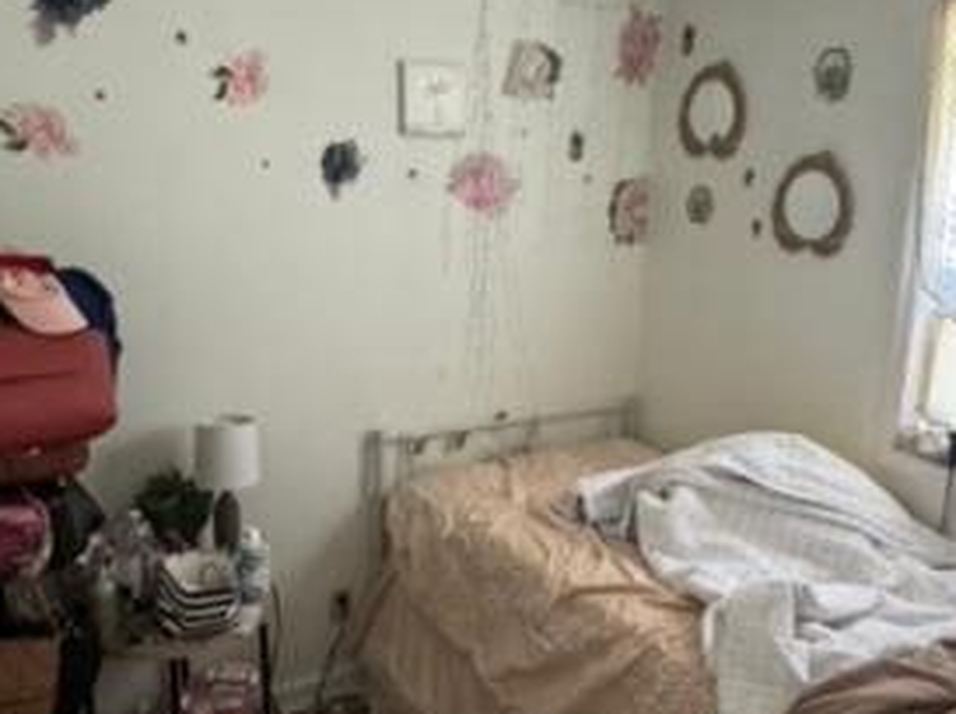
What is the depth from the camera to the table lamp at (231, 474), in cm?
228.9
